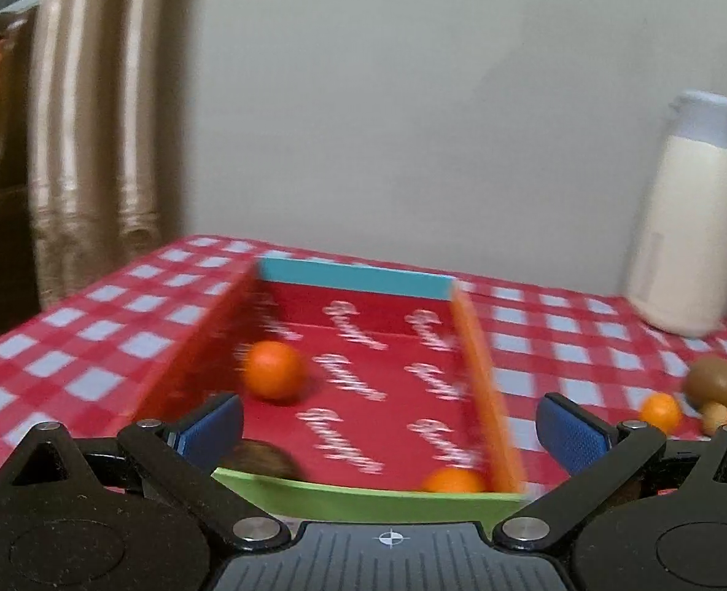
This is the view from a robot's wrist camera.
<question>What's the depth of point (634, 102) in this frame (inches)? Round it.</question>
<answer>about 18in</answer>
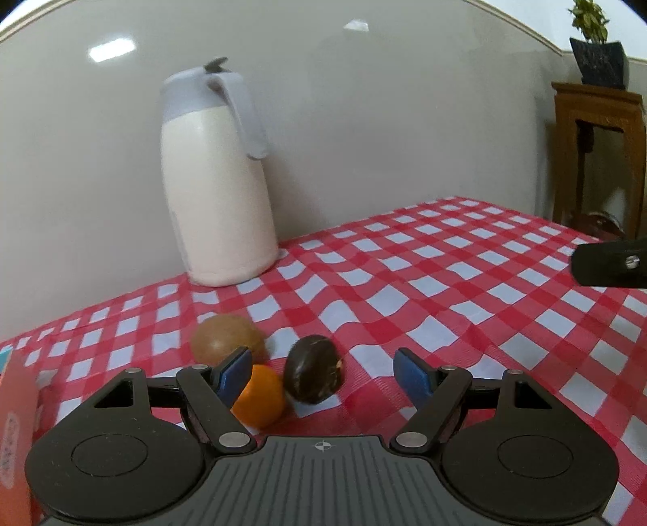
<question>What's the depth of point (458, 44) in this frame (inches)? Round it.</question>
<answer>about 19in</answer>
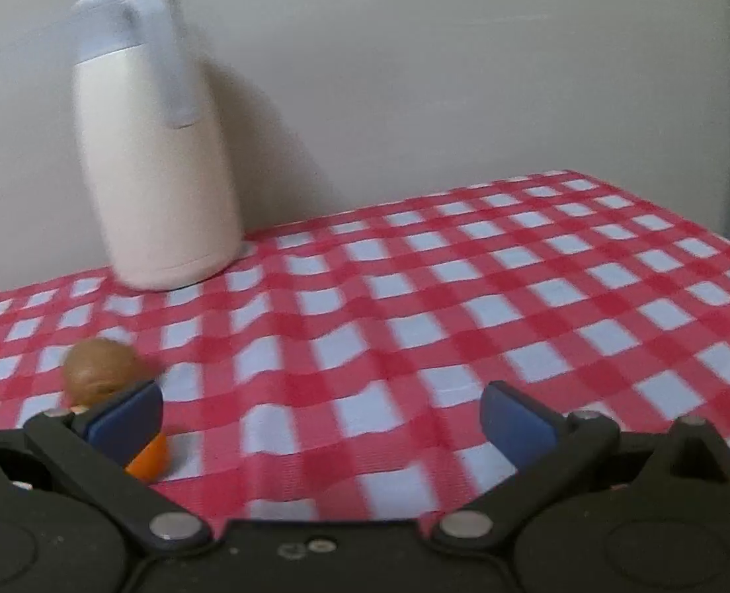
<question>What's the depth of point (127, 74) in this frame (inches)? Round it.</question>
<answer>about 12in</answer>
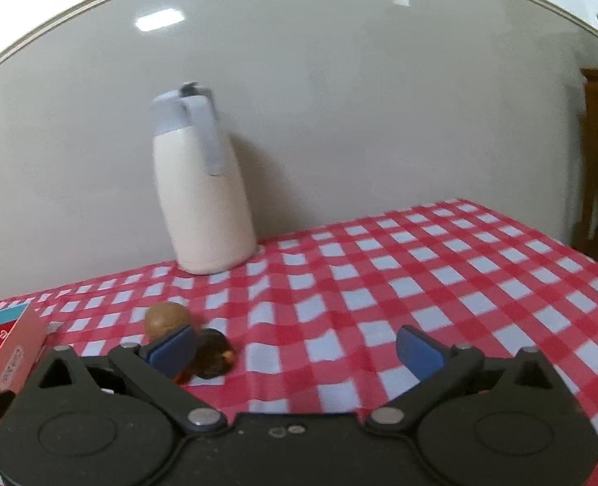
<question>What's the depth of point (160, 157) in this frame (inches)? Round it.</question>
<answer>about 15in</answer>
